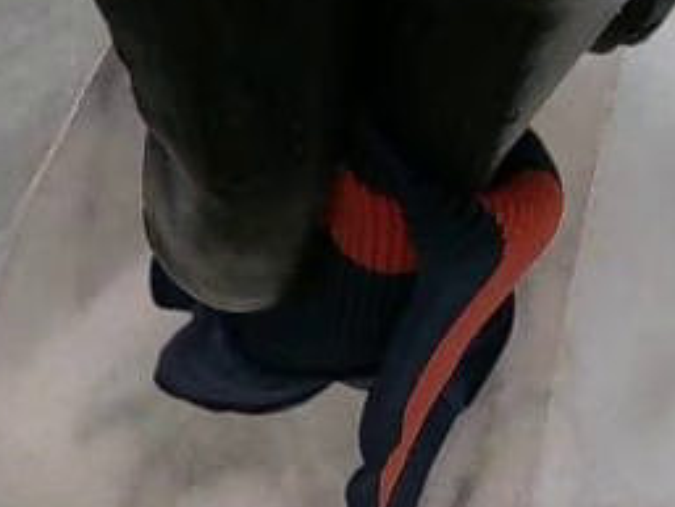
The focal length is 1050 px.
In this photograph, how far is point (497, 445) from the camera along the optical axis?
59.4 centimetres

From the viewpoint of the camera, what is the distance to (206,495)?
1.962 feet

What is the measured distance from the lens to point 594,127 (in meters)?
0.593

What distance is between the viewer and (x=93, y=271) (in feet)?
1.963

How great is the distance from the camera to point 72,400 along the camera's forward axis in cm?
59.8

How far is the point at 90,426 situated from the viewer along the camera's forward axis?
1.964 feet

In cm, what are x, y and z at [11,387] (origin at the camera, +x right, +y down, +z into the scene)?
(-18.9, 7.7, 59.8)

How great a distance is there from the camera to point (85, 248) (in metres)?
0.598

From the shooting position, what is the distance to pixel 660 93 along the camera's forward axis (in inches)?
23.33

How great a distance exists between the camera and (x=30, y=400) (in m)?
0.598

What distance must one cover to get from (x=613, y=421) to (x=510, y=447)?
0.060m

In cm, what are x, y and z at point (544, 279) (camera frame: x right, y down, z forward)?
(11.7, 1.5, 59.3)

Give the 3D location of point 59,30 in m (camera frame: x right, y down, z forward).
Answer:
(-0.157, -0.126, 0.599)
